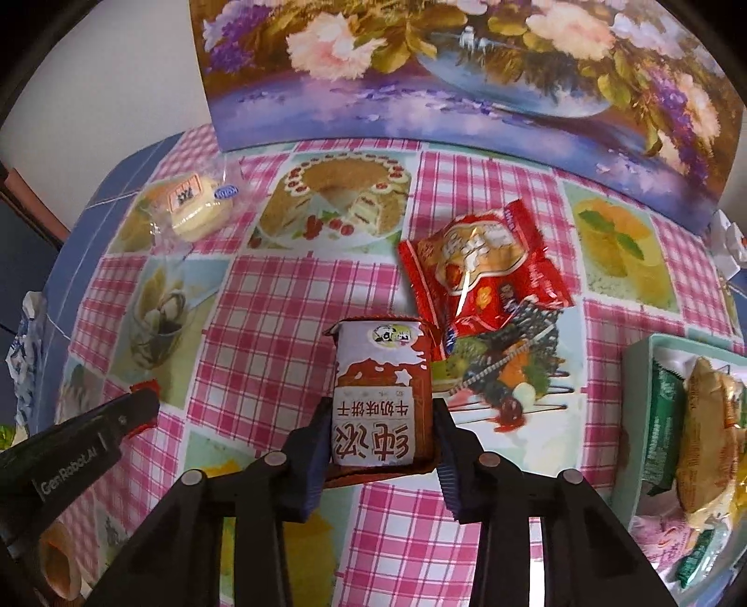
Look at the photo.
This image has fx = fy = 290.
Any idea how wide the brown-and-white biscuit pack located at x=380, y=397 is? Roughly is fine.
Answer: 38 mm.
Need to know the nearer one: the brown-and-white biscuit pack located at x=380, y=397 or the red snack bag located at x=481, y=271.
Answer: The brown-and-white biscuit pack.
